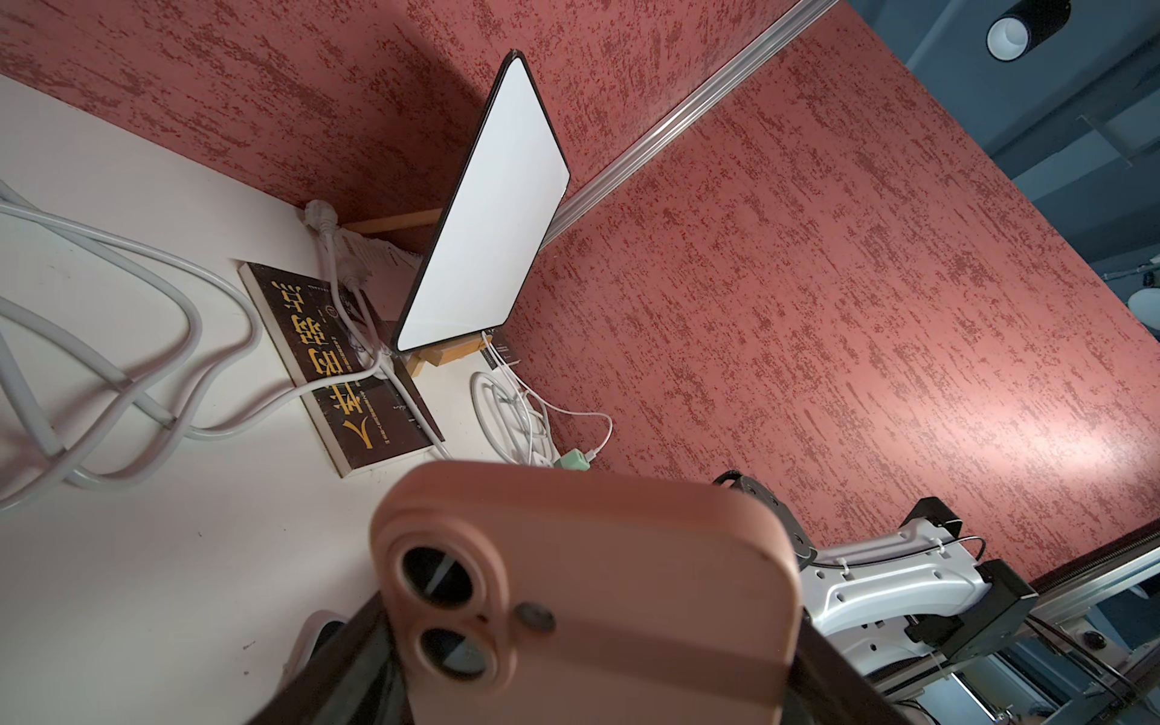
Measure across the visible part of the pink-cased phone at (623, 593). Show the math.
Actual size ≈ 6.6 cm
Edge pixels: (382, 593), (800, 593)
Size in the image = 800 - 382 = 418 px
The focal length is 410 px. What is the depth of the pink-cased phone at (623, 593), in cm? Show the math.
Depth = focal length × actual size / size in the image = 410 × 6.6 / 418 = 6.5 cm
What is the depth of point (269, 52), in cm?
36.5
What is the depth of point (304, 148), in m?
0.456
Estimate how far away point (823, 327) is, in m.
0.768
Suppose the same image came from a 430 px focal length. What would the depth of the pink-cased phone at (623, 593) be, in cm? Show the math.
Depth = focal length × actual size / size in the image = 430 × 6.6 / 418 = 6.8 cm
